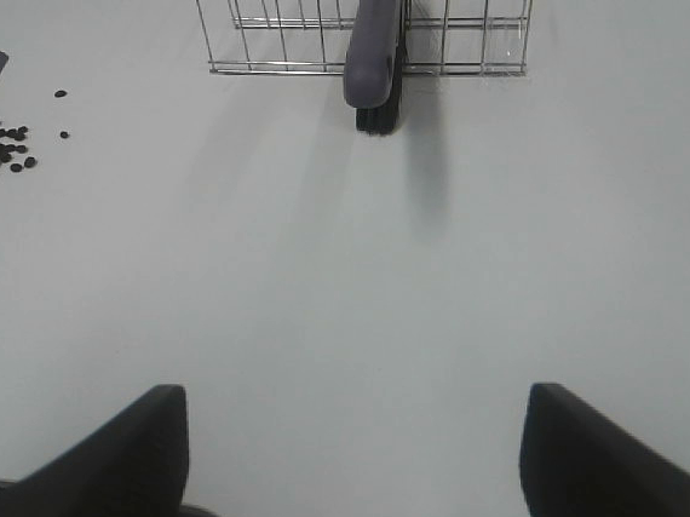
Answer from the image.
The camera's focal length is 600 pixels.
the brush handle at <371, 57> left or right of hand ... Right
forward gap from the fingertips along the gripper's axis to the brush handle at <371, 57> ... 27 cm
